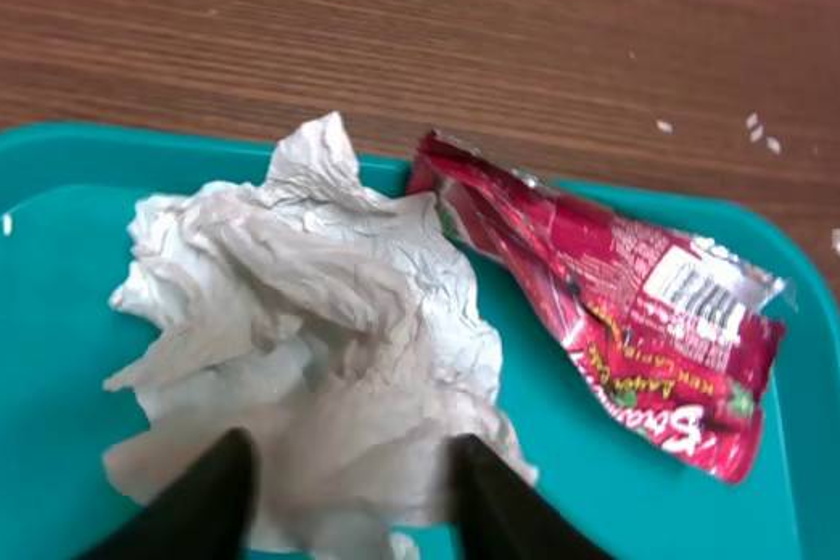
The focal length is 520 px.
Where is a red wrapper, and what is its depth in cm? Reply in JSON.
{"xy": [649, 301], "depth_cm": 16.9}
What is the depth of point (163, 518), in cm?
6.2
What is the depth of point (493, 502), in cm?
6.9
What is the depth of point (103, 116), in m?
0.18
